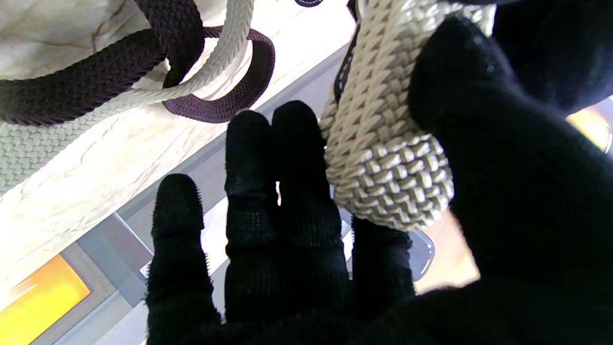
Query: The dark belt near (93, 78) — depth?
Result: 0.135 m.
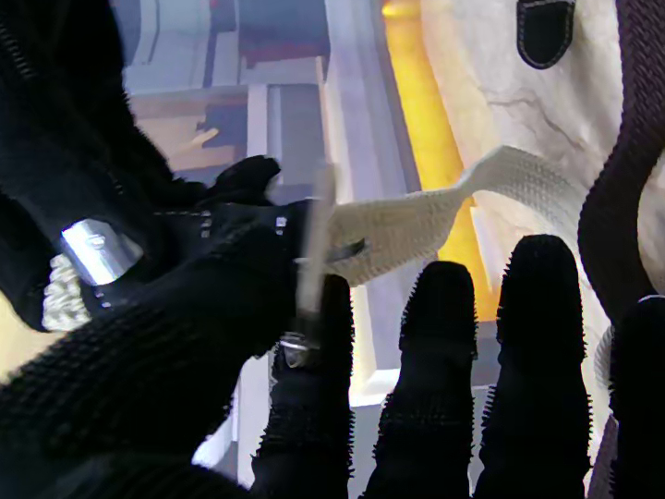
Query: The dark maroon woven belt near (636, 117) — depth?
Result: 0.186 m.
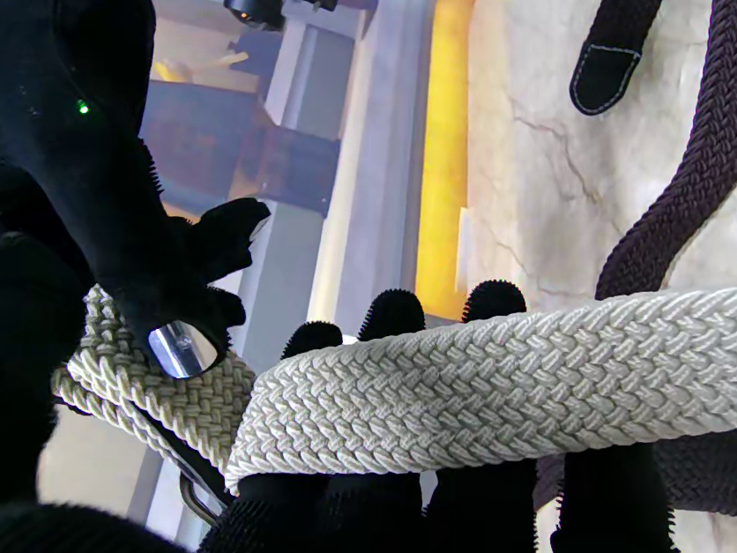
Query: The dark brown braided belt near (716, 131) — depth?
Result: 0.182 m.
